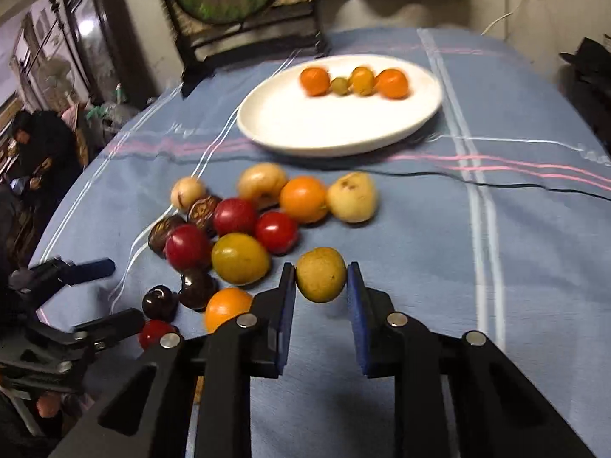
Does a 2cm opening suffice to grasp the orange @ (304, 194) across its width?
no

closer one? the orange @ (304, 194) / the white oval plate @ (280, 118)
The orange is the nearer one.

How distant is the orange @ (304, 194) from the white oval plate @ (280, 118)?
Somewhere around 6.9in.

